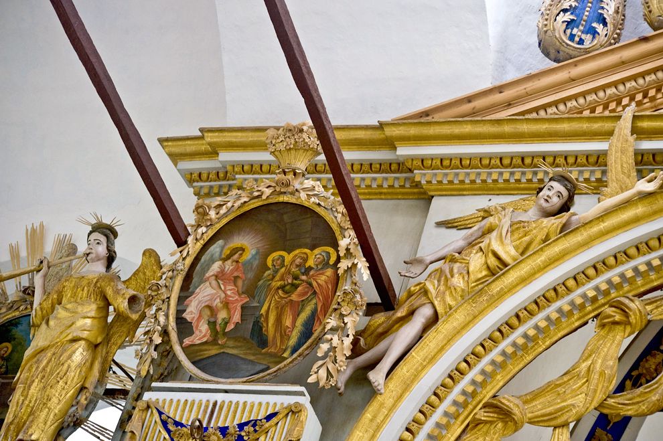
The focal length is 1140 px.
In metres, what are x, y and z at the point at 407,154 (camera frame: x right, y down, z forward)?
(0.39, -0.34, 5.84)

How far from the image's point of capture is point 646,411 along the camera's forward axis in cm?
454

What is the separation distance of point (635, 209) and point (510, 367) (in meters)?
0.86

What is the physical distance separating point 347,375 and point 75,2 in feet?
13.5

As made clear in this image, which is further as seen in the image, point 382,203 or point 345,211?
point 382,203

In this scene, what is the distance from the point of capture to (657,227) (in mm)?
4805

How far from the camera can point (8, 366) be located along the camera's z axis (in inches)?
239

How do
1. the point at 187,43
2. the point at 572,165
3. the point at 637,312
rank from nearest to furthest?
the point at 637,312
the point at 572,165
the point at 187,43

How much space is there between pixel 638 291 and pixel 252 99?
11.1 ft

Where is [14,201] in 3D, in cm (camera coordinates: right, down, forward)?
(-217, -13, 775)

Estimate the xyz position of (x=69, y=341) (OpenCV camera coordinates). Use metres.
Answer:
(-1.16, 0.54, 5.03)

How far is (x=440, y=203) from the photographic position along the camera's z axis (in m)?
5.79

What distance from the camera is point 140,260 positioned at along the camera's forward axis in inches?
292

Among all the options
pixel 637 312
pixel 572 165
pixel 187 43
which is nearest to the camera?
pixel 637 312

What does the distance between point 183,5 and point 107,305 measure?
3.11 metres

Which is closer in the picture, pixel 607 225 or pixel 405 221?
pixel 607 225

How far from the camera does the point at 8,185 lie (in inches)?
308

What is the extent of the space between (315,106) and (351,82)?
2447 mm

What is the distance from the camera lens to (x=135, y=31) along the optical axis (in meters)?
7.78

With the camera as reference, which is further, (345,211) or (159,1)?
(159,1)

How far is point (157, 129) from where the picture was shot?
769 centimetres

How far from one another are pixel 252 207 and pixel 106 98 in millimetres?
873

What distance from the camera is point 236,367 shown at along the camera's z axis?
4883 mm
